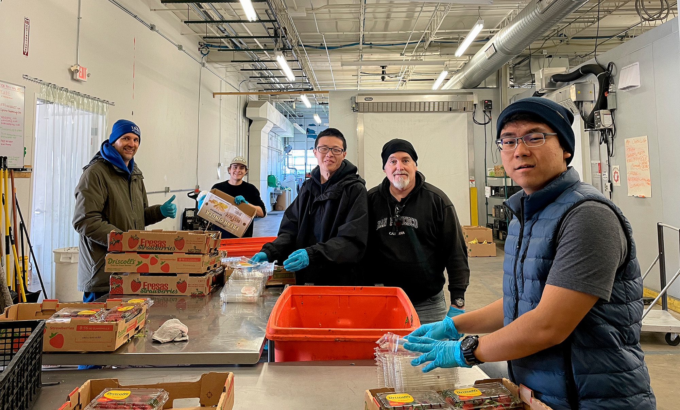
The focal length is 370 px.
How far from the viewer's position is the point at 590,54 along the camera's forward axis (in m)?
8.49

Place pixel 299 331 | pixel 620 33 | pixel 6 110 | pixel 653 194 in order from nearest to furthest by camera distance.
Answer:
pixel 299 331 < pixel 6 110 < pixel 653 194 < pixel 620 33

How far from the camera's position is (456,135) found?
18.3 feet

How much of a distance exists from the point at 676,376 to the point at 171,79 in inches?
298

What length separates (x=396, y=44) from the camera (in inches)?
322

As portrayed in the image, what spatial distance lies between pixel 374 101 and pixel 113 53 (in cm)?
365

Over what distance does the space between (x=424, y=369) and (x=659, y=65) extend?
4.92 meters

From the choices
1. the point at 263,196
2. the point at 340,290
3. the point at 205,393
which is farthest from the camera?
the point at 263,196

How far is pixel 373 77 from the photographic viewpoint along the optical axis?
11.3 m

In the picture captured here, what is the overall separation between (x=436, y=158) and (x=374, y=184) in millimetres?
1052

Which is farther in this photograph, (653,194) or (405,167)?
(653,194)

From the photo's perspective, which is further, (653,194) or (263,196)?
(263,196)

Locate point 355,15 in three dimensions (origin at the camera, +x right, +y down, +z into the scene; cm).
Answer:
(30, -372, 717)

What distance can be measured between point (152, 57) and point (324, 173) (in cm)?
518

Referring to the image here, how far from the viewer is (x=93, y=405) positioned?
871mm

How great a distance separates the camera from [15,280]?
3.26 meters

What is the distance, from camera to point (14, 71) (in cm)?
349

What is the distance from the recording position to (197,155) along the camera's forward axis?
7809 mm

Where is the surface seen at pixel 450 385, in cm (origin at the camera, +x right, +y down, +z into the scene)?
(31, 50, 102)

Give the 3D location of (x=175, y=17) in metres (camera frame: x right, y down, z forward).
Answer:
(-2.97, -3.39, 6.60)

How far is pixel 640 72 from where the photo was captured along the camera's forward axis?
14.1 feet

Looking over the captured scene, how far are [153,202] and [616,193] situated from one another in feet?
22.3

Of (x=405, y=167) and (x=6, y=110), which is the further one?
(x=6, y=110)
